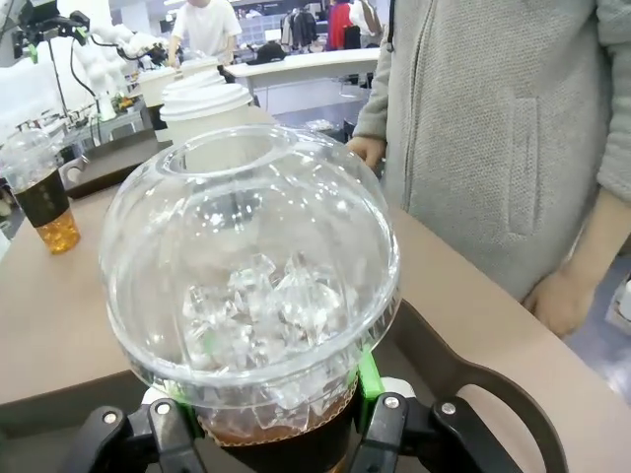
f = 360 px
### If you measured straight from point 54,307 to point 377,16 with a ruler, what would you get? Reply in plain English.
Point 54,307 and point 377,16 are 5.486 meters apart.

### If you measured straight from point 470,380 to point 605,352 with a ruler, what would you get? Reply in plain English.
Point 470,380 and point 605,352 are 1.533 meters apart.

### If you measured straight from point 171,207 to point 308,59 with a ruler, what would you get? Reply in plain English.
Point 171,207 and point 308,59 are 2.185 meters apart.

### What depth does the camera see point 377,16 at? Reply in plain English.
As far as I can tell, point 377,16 is 4.442 meters from the camera.

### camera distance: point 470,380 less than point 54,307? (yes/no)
Yes.

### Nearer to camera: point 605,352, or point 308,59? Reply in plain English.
In the comparison between point 605,352 and point 308,59, the closer to the camera is point 605,352.

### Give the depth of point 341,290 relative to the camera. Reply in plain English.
Point 341,290 appears at a camera distance of 0.098 meters.

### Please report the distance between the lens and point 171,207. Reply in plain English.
Measured from the camera, point 171,207 is 0.100 meters away.

